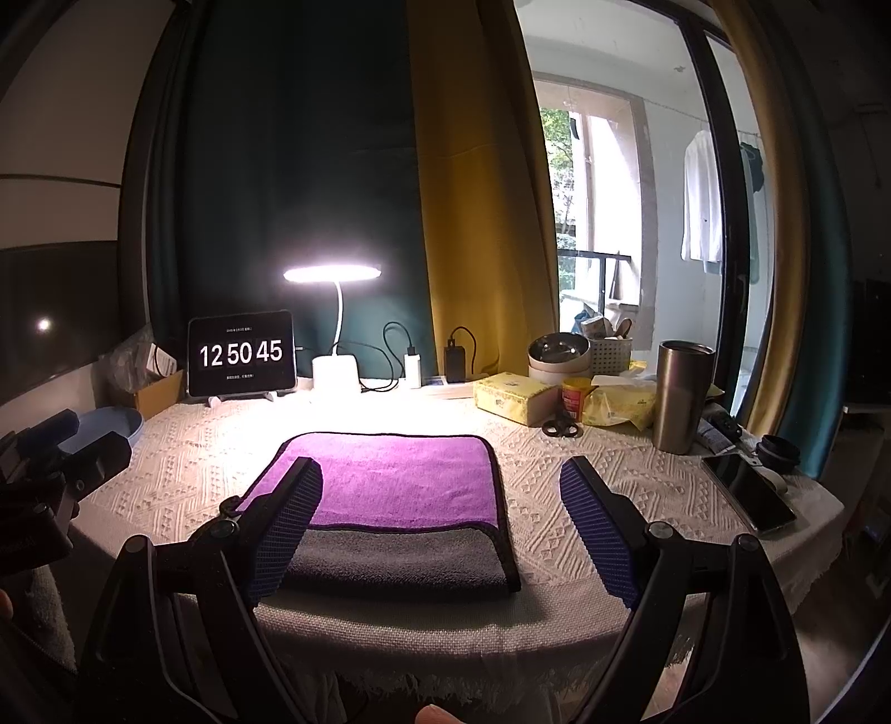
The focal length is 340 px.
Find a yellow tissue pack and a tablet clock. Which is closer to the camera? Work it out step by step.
Yellow tissue pack: pixel (518, 398), depth ≈ 53.8 cm
Tablet clock: pixel (236, 353), depth ≈ 64.4 cm
Depths: 53.8 < 64.4
Answer: yellow tissue pack
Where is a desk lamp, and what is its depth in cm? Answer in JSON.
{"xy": [335, 373], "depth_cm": 67.3}
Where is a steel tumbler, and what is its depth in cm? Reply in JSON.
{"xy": [685, 370], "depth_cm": 37.2}
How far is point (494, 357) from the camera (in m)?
0.728
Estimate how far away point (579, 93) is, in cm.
174.1
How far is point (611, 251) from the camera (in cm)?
230.0
